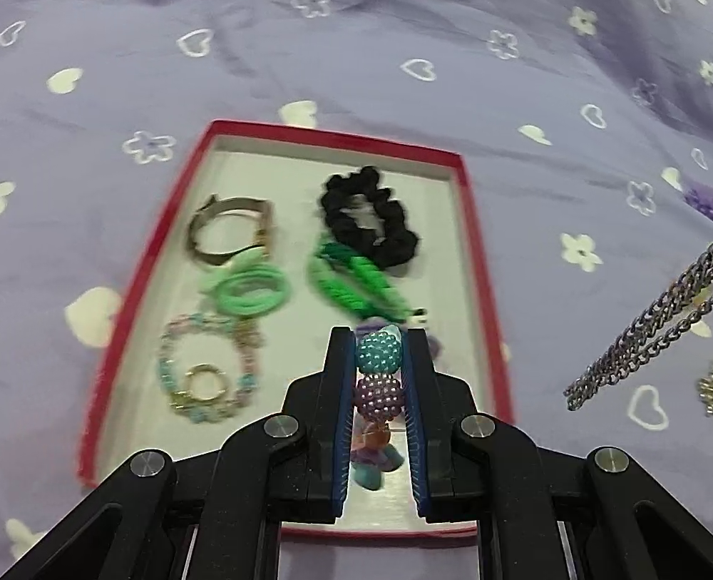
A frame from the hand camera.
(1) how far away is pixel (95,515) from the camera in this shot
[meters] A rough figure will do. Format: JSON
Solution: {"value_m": 0.06}
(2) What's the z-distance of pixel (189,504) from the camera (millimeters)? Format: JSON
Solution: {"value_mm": 70}
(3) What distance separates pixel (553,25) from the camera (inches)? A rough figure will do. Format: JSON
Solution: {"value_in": 19}
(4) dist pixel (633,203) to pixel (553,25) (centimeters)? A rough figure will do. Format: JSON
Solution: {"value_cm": 28}
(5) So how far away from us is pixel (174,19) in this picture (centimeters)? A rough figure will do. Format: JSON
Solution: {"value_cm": 38}
